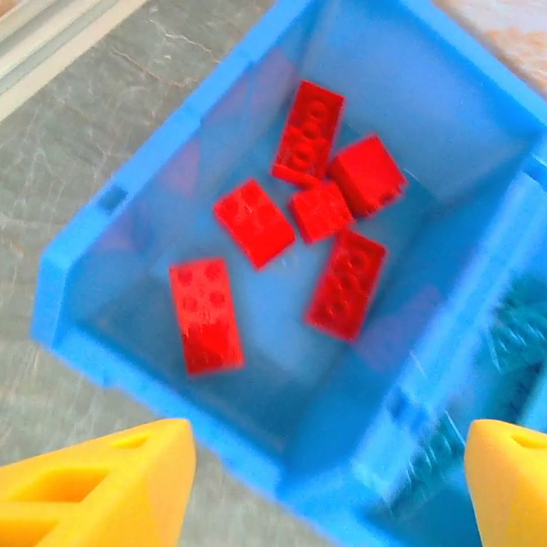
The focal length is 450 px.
[request] how much distance between gripper fingers and the blue tray @ 323,422
(Unit: centimeters)
[reply] 14.5 cm
